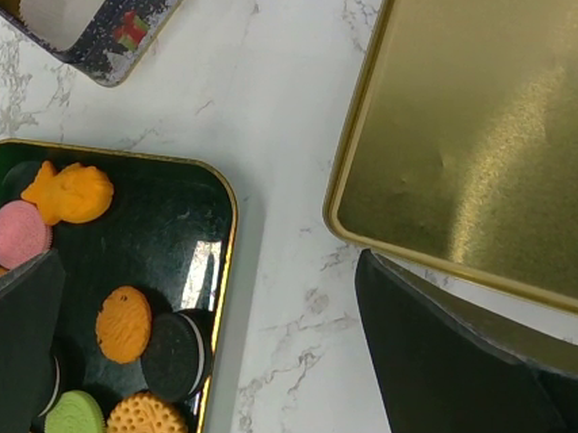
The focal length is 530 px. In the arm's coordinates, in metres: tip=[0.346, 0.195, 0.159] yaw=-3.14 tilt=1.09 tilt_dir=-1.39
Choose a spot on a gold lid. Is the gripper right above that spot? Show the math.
Gold lid: at (486, 99)
Going straight down, the gripper lands at: (297, 281)
Gap right in the picture: about 0.099 m
Gap up in the picture: about 0.088 m
Picture right, in the arm's axes = (cos(yaw), sin(yaw)) = (cos(-3.14), sin(-3.14)) = (-1.000, -0.002)
Picture up, in the arm's axes = (-sin(yaw), cos(yaw)) = (0.002, -1.000)
Move = gap right * picture right + gap up * picture up = 0.099 * (-1.000, -0.002) + 0.088 * (0.002, -1.000) = (-0.099, -0.088) m
New position = tip + move = (0.346, 0.195) + (-0.099, -0.088) = (0.247, 0.107) m
Length of the move = sqrt((-0.099)^2 + (-0.088)^2) = 0.132 m
Lined up (within 0.02 m)? 0.132 >= 0.02, so no
